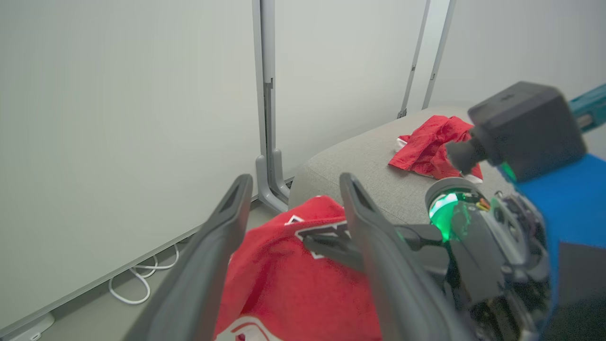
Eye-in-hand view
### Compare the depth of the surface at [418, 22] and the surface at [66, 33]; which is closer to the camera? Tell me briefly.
The nearer one is the surface at [66, 33].

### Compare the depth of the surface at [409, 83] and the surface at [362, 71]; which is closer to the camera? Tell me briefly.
The nearer one is the surface at [362, 71].

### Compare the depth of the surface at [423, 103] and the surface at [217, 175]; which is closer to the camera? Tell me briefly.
The nearer one is the surface at [217, 175].

